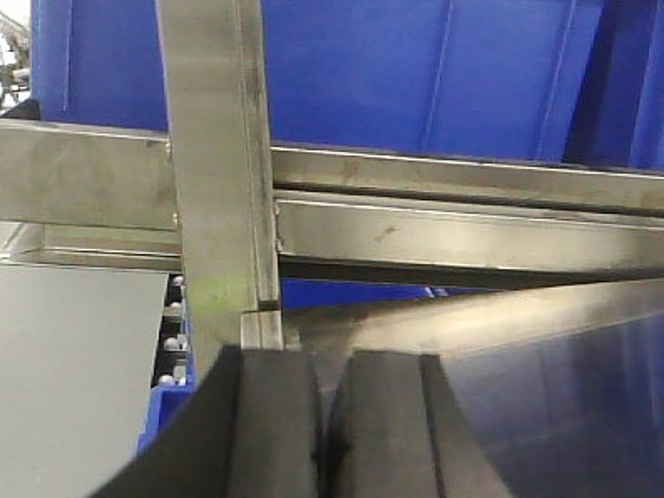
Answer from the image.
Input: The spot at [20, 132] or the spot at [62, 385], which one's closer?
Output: The spot at [20, 132]
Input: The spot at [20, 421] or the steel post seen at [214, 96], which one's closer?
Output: The steel post seen at [214, 96]
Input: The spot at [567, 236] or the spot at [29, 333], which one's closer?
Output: The spot at [567, 236]
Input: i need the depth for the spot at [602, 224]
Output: 56.4 centimetres
